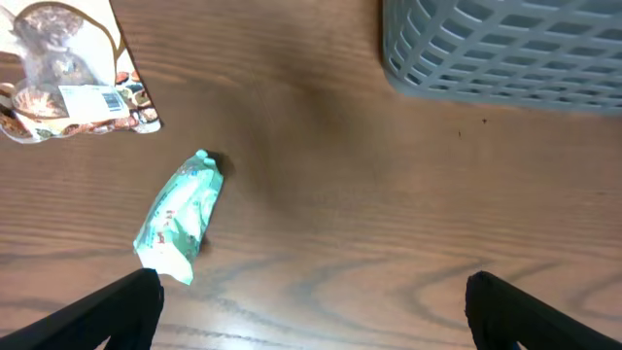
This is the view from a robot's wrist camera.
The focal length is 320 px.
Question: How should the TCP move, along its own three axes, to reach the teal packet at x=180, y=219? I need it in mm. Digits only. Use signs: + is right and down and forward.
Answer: -115, 82, 158

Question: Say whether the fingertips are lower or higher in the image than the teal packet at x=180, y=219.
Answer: lower

